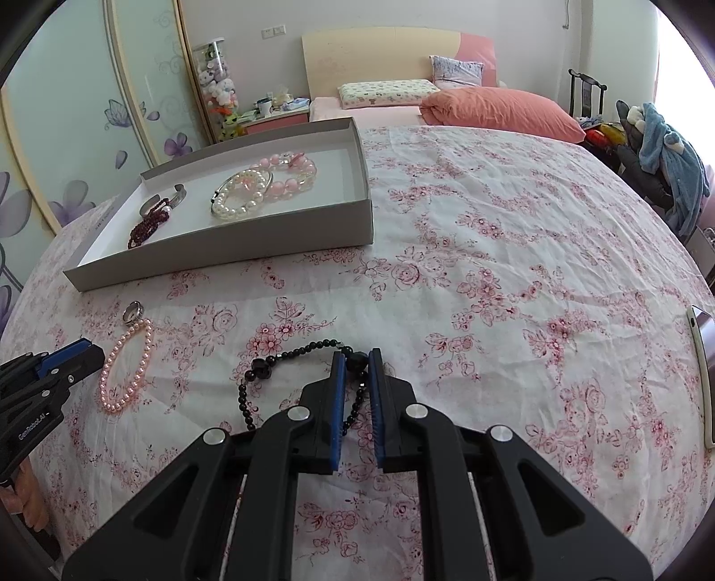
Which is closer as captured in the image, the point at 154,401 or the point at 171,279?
the point at 154,401

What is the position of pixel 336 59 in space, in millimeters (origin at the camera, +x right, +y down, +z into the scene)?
(-145, -1656, 1458)

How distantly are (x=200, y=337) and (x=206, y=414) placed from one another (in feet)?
0.16

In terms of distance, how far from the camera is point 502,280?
153 millimetres

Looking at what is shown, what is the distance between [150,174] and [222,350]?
1.145ft

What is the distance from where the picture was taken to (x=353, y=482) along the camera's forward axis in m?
0.09

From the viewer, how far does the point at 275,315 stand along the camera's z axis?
15.2cm

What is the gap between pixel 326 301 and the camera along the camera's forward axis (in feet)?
0.51

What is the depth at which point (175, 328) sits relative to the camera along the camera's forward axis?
0.499ft

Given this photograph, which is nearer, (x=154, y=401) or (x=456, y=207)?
(x=154, y=401)

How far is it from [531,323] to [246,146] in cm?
35.6

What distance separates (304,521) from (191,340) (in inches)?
4.72

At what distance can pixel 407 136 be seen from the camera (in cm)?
31.5

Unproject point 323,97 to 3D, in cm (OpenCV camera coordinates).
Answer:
(-24.6, -143.1, 167.3)

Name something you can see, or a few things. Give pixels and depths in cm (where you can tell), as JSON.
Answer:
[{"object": "phone", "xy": [704, 371]}, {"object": "black bead bracelet", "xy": [268, 371]}, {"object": "orange pillow", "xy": [501, 112], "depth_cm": 81.2}, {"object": "pink bead bracelet", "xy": [291, 172]}, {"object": "floral cloth", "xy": [492, 268], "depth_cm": 16.0}]

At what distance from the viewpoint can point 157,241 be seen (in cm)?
15.6

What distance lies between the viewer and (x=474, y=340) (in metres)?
0.13

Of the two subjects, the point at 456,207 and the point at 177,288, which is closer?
the point at 177,288
